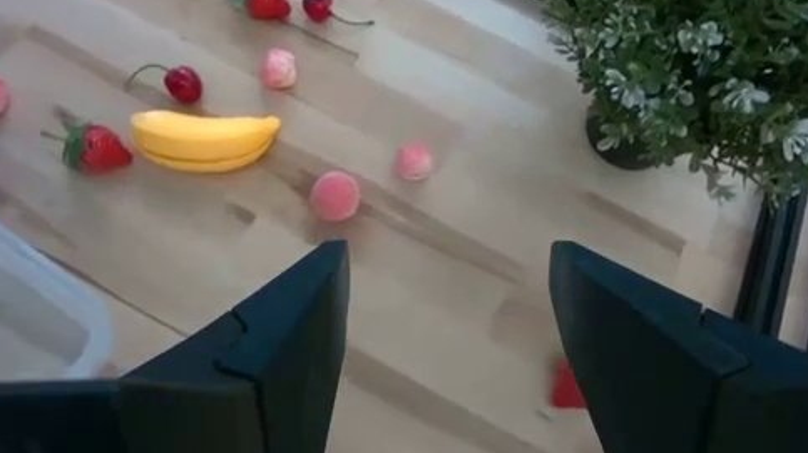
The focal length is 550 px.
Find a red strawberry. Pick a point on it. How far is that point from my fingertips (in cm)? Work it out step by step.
Where the fingertips would meet: at (464, 264), depth ≈ 10.9 cm
Red strawberry: at (97, 154), depth ≈ 34.3 cm
Forward = object depth − fingertip depth = 34.3 − 10.9 = 23.4 cm
Right of the fingertips ≈ -20.8 cm
Down from the fingertips ≈ -2.9 cm
Total distance = √(forward² + right² + down²) = √(23.4² + (-20.8)² + (-2.9)²) = 31.4 cm
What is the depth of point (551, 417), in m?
0.341
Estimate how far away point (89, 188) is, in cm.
36.0
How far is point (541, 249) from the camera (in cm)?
38.1
